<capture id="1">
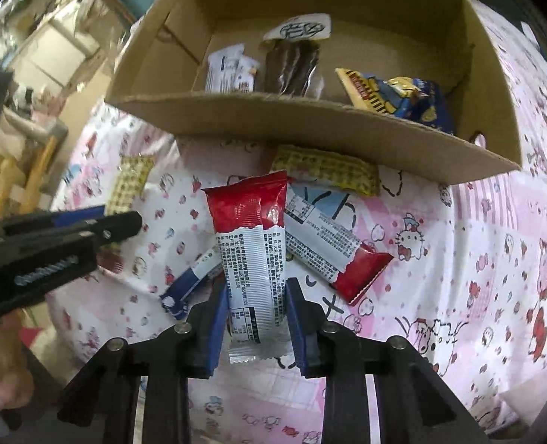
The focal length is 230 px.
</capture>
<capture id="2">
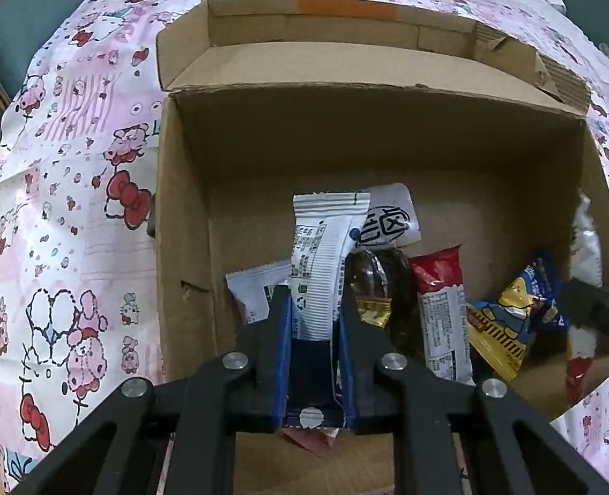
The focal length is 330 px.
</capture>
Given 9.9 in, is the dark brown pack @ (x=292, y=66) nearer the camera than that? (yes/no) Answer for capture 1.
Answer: Yes
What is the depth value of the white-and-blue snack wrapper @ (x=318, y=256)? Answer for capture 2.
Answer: 4.5 in
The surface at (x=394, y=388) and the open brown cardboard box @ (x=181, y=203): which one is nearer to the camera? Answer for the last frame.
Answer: The surface at (x=394, y=388)
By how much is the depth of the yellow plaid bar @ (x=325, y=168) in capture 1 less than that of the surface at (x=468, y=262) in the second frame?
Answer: 2.8 in
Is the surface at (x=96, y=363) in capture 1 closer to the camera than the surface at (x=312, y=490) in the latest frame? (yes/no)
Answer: Yes
